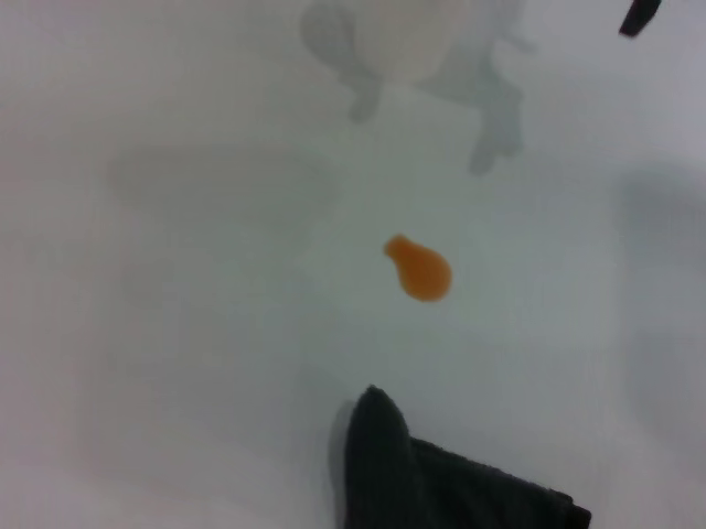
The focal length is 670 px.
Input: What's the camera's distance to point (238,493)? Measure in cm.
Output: 24.9 cm
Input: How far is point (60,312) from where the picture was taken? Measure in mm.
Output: 275 mm
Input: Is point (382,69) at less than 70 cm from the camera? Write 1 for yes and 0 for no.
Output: 1
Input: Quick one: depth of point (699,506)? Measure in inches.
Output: 10.9 in
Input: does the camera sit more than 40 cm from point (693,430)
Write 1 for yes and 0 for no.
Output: 0
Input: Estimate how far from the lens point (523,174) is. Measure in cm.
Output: 36.2 cm
